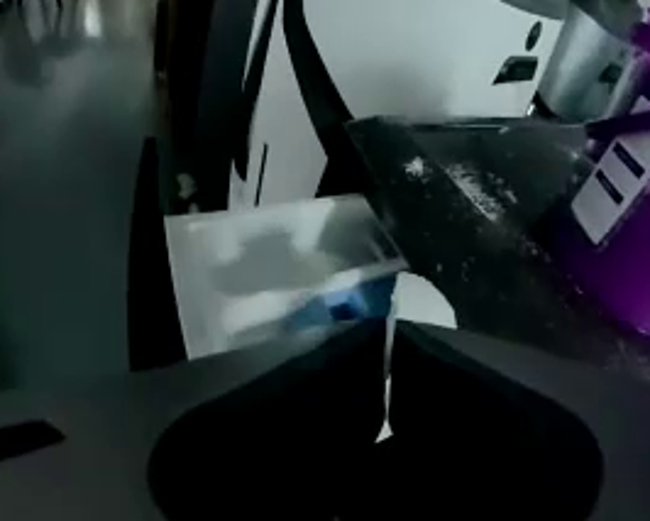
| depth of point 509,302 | 17.8 cm |
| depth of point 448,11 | 36.0 cm |
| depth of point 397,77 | 43.8 cm |
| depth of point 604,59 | 75.0 cm |
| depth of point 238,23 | 61.1 cm |
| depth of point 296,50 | 50.2 cm |
